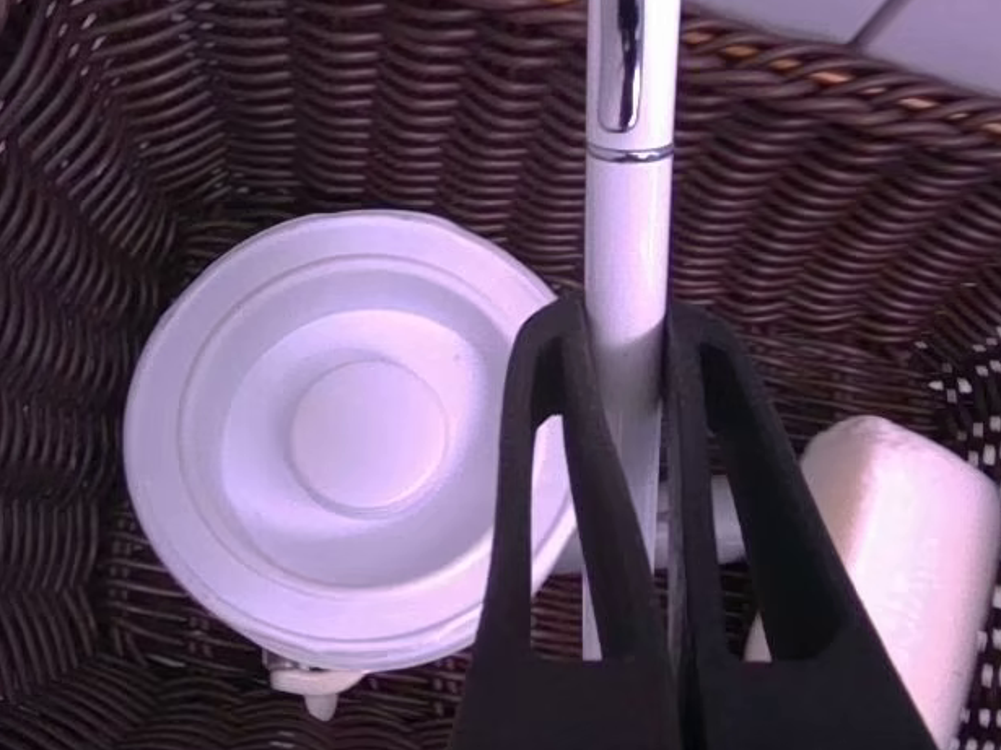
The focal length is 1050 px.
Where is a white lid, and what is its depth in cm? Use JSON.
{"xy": [323, 363], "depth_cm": 26.0}
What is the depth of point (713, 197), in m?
0.272
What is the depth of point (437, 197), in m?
0.293
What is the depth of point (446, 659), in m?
0.281
